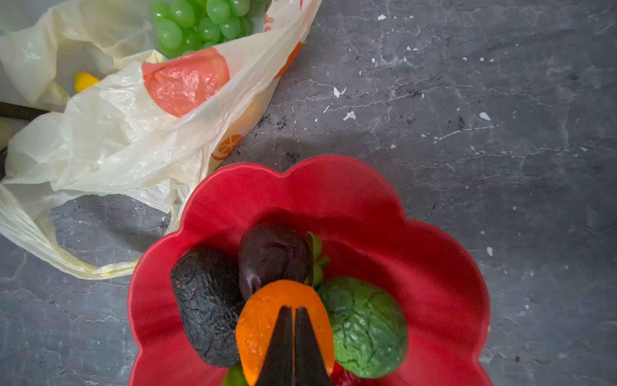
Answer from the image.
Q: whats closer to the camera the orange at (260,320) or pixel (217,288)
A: Should be the orange at (260,320).
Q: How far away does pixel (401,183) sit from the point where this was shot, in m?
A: 0.190m from the camera.
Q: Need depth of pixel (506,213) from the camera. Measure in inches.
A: Maybe 7.0in.
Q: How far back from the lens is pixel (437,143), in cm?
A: Somewhere near 18.8cm.
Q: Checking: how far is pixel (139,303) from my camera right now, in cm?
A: Close to 16.4cm.
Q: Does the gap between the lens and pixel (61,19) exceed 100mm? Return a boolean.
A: True
